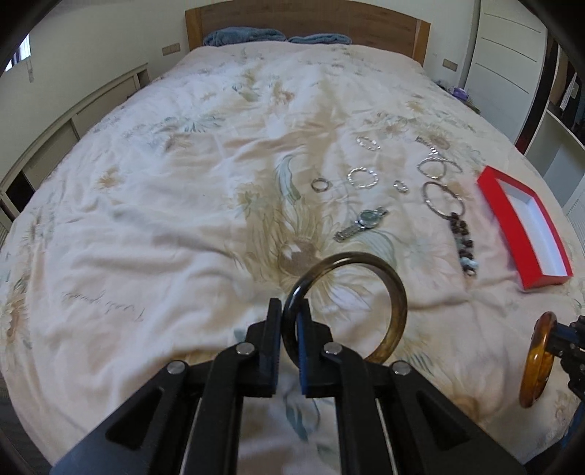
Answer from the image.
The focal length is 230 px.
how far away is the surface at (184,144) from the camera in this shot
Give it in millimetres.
280mm or so.
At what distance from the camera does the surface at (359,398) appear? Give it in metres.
About 0.054m from the camera.
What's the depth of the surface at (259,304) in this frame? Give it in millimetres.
About 163mm.
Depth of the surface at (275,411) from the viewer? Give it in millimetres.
110mm, roughly.
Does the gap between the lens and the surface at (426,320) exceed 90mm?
Yes
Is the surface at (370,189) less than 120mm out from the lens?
No
